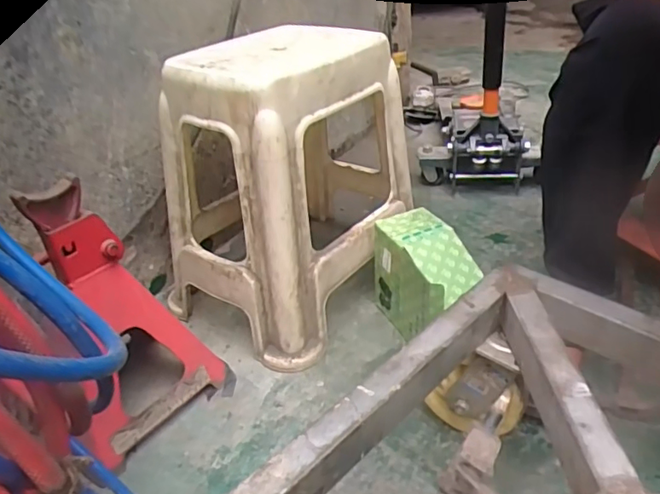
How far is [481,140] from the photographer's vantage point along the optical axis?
50.29 inches

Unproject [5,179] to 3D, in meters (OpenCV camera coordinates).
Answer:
(-0.471, -0.098, 0.804)

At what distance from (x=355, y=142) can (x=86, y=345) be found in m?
1.354

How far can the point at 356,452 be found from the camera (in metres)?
0.512

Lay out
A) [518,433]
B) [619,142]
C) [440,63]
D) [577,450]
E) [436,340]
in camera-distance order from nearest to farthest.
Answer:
1. [577,450]
2. [436,340]
3. [619,142]
4. [518,433]
5. [440,63]

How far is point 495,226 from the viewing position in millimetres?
1221

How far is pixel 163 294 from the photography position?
108.4 centimetres

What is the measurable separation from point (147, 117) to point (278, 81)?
1.169ft

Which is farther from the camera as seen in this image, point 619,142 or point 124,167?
point 124,167

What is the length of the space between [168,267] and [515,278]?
2.242ft

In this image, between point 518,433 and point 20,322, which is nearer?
point 20,322

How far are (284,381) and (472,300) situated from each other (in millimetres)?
373

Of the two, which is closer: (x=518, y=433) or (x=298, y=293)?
(x=518, y=433)

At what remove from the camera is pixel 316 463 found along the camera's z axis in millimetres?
472

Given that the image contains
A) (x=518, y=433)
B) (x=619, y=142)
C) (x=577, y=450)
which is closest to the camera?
(x=577, y=450)

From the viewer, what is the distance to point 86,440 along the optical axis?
695 mm

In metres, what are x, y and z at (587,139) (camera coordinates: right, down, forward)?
(0.308, -0.129, 0.661)

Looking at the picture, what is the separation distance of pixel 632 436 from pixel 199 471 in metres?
0.582

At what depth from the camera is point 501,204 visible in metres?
1.305

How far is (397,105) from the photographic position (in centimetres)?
95.2

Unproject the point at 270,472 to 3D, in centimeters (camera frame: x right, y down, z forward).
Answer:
(-5.0, 18.8, 46.3)

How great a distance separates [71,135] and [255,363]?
46.9cm

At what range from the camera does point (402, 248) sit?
872 millimetres
